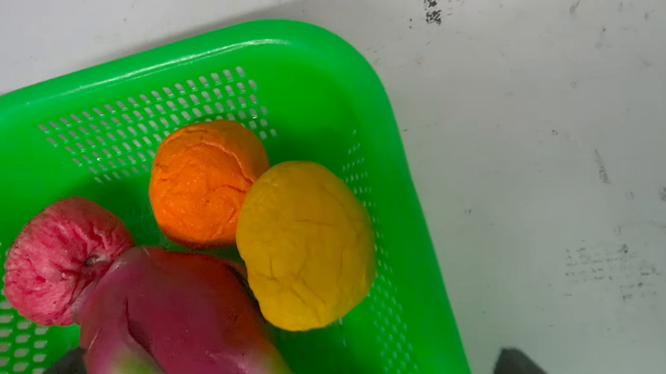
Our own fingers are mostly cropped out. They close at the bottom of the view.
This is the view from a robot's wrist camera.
Operator: How far ahead of the fingertips, in the direction they point, is the dragon fruit? I need it in mm.
Robot: 65
Operator: How far ahead of the fingertips, in the direction they point, is the yellow-orange ball at (305, 244)? I need it in mm.
Robot: 82
Operator: How far ahead of the fingertips, in the direction they point, is the orange ball at (204, 183)? I need it in mm.
Robot: 130
Operator: How far ahead of the fingertips, in the direction they point, is the bumpy red ball at (63, 262)? I need it in mm.
Robot: 117
Operator: Follow the gripper's pointing line: does it get within 40 mm of the orange ball at (204, 183)?
Robot: nope
Operator: How far left/right must the TCP travel to sit in line with the bumpy red ball at (63, 262)? I need it in mm. Use signs: + is right.
Robot: -129
Operator: Based on this wrist cam shot, is the dragon fruit left of where the TCP is now?
Robot: yep
